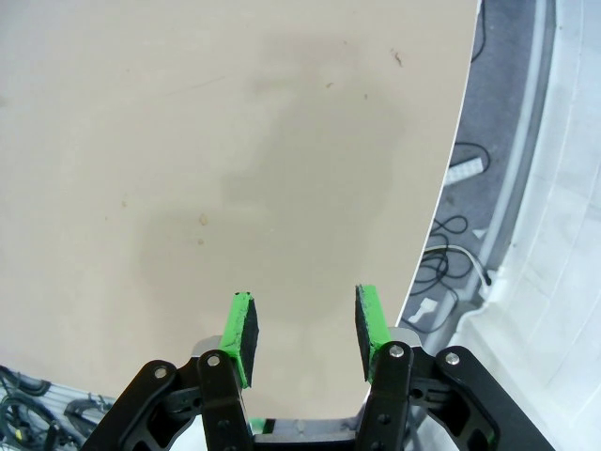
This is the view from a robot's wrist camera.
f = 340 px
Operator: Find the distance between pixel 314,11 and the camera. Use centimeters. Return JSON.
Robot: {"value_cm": 24.1}
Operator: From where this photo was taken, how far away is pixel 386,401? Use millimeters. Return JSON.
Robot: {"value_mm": 82}
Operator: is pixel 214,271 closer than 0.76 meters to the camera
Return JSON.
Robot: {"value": true}
